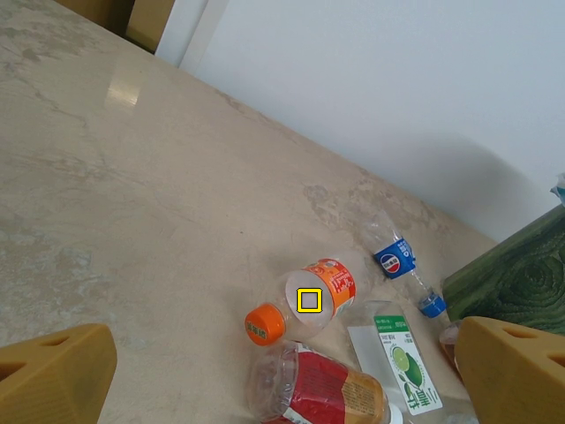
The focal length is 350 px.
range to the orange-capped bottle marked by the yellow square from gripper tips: 22 centimetres
